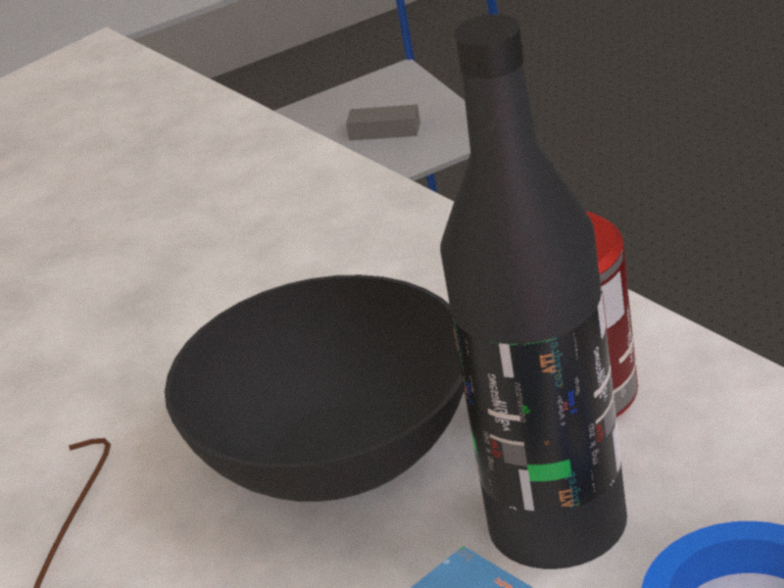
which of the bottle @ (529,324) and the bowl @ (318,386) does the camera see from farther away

bowl

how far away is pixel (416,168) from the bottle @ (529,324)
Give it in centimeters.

114.7

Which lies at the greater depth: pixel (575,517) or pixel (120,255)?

pixel (120,255)

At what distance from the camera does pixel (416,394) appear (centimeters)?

111.4

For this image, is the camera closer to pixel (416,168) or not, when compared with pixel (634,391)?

No

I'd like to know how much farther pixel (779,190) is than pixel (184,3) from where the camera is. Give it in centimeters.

104.7

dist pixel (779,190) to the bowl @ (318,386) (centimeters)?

186.4

